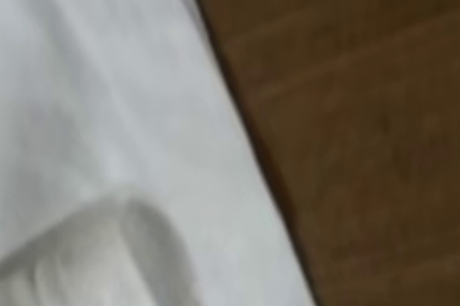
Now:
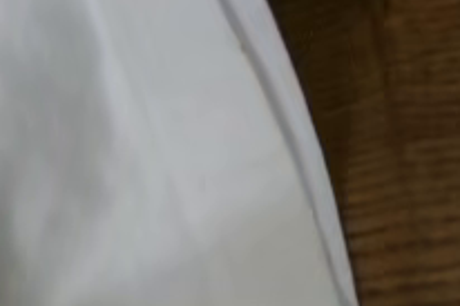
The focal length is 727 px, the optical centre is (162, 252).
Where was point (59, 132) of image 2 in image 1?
out of view
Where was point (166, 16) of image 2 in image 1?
out of view
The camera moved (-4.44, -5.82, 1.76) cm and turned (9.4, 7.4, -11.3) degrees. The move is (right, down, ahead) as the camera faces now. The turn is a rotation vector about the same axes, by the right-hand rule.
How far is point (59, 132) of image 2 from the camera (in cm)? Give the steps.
Match in image 1: out of view, so can't triangulate
Depth by eye ≈ 15.0 cm
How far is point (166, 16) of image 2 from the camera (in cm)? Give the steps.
Match in image 1: out of view, so can't triangulate
Depth by eye ≈ 13.2 cm
